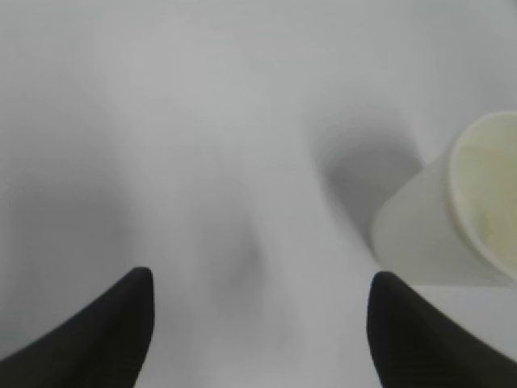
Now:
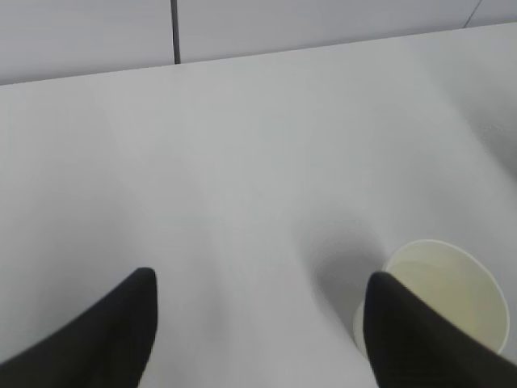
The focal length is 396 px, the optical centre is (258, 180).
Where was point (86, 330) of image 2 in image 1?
on the gripper
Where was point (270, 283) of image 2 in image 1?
[269, 182]
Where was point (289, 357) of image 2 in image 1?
[294, 271]
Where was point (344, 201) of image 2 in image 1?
[363, 84]
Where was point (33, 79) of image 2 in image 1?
out of view
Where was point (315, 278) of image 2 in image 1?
[326, 177]
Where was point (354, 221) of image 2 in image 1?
[375, 108]
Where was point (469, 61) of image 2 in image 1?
out of view
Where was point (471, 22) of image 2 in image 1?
out of view
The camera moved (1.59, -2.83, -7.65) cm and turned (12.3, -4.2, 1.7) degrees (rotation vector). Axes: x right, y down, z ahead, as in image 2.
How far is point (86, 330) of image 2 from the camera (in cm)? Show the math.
Same point in image 1: it moves with the camera, so can't triangulate
Estimated depth: about 8.1 cm
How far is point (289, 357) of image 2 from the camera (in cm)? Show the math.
Same point in image 1: (294, 271)
Lens distortion: small
Corrected for the turn = (294, 271) rotated by (-12.3, 4.2, -1.7) degrees = (332, 366)
Parallax in x = 332 - 289 = 43 px
Pixels from centre = 332 - 258 = 74 px
Depth = (focal length * move right - pixels from centre * move ahead) / parallax = (396 * 1.59 - 74 * (-7.65)) / 43 = (629.64 - (-566.1)) / 43 = 1195.74 / 43 = 27.8 cm
